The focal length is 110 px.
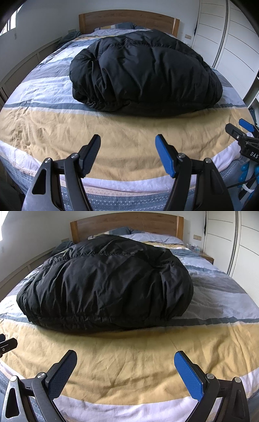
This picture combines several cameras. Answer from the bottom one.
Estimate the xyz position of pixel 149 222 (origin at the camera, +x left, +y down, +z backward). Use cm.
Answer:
(-33.4, -145.3, -131.3)

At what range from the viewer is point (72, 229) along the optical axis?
1.324 meters

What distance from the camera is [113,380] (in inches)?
7.31

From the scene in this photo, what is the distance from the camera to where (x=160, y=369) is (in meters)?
0.199

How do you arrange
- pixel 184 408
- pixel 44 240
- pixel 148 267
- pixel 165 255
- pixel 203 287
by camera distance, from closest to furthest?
pixel 184 408 → pixel 148 267 → pixel 165 255 → pixel 203 287 → pixel 44 240

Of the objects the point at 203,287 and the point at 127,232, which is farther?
the point at 127,232

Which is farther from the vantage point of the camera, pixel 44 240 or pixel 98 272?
pixel 44 240

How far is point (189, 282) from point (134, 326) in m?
0.158

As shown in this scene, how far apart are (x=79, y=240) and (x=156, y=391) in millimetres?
2123

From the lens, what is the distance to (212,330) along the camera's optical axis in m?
0.252

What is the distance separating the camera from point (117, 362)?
211 mm

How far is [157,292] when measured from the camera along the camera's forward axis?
0.688ft

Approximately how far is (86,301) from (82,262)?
0.095m

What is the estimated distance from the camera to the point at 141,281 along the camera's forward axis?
20.6cm

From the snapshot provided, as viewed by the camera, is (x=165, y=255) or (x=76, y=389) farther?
(x=165, y=255)

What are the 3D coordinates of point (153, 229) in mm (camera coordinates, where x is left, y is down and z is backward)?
(-391, -1354, -1394)

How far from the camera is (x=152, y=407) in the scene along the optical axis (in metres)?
0.146

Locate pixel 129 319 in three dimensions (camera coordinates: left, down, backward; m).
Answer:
(0.000, 0.006, -0.217)

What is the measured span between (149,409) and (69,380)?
160 mm

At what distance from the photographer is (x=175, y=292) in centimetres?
20.6

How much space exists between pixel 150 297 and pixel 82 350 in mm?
180

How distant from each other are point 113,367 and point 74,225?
6.918ft

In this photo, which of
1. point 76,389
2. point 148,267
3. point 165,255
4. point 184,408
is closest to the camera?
point 184,408
